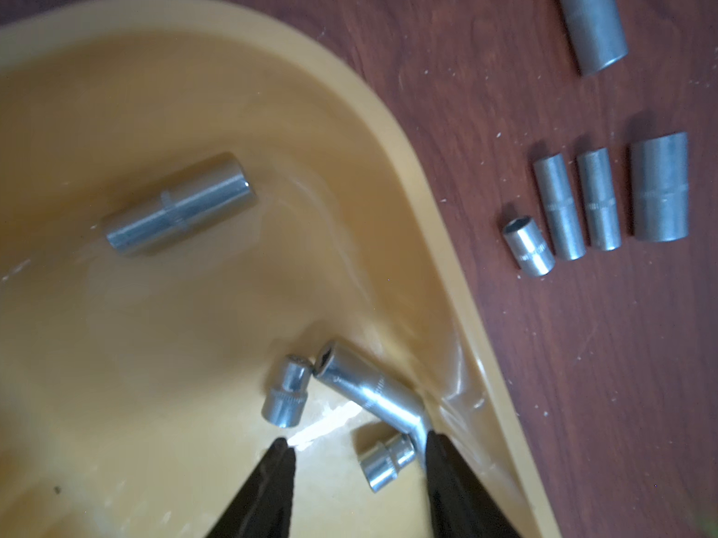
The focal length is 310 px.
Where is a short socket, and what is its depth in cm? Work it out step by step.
Position in the image: (387, 460)
Opposite edges: (364, 476), (412, 443)
Size in pixels = sqrt((412 - 364)**2 + (476 - 443)**2) = 58 px
Actual size ~ 2.5 cm
Distance from the camera = focal length * actual size / size in pixels = 310 * 2.5 / 58 = 13.4 cm
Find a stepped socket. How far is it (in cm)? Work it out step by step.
Position in the image: (179, 205)
Opposite edges: (111, 245), (245, 178)
Size in pixels = sqrt((245 - 111)**2 + (245 - 178)**2) = 150 px
Actual size ~ 5.0 cm
Distance from the camera = focal length * actual size / size in pixels = 310 * 5.0 / 150 = 10.3 cm
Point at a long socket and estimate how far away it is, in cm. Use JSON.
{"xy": [368, 391], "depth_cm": 13.2}
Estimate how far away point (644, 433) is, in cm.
18.3
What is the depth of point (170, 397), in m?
0.124
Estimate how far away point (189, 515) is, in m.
0.131
